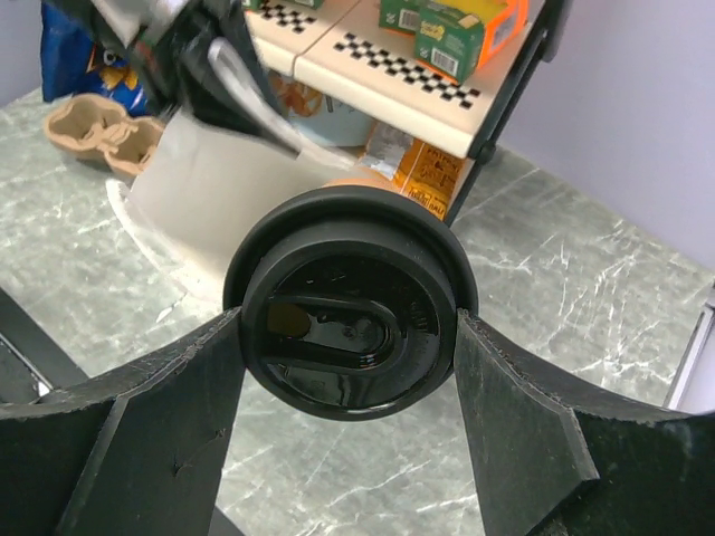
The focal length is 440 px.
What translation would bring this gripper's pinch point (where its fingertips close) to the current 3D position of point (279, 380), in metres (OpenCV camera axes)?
(-0.024, 0.021, 0.002)

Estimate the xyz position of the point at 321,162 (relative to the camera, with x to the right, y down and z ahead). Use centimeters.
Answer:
(-3.4, -7.7, 33.0)

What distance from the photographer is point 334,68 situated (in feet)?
1.686

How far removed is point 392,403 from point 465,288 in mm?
47

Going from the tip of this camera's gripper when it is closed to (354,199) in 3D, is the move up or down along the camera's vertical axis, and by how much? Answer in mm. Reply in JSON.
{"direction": "up", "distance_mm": 39}

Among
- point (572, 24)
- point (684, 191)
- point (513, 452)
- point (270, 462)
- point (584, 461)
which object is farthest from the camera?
point (684, 191)

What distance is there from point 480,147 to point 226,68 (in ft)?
0.984

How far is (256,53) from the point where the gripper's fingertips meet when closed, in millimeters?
209

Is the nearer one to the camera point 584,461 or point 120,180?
point 584,461

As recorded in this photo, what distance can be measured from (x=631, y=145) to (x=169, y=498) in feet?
2.415

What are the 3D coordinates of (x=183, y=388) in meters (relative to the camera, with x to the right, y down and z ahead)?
(-0.040, 0.027, 0.097)

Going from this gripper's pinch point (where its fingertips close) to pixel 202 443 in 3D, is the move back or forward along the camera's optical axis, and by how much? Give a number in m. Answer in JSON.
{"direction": "back", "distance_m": 0.041}

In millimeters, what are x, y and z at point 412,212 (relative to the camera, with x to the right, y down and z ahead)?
(15, -17, 138)

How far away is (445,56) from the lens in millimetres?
500

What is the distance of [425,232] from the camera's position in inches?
5.51

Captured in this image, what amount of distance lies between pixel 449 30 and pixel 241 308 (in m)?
0.447

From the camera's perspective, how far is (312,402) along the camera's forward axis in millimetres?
155

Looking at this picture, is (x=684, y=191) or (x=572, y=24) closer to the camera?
(x=572, y=24)

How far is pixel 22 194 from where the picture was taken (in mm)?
668

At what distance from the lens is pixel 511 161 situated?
774 millimetres

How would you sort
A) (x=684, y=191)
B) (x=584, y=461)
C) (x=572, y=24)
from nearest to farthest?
1. (x=584, y=461)
2. (x=572, y=24)
3. (x=684, y=191)

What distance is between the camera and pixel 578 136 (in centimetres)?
69.1

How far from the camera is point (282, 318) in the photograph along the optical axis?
0.471 ft

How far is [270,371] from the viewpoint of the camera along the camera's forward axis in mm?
149

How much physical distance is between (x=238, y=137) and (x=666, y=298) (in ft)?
2.182

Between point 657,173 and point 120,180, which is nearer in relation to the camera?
point 657,173

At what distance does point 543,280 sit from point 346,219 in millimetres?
597
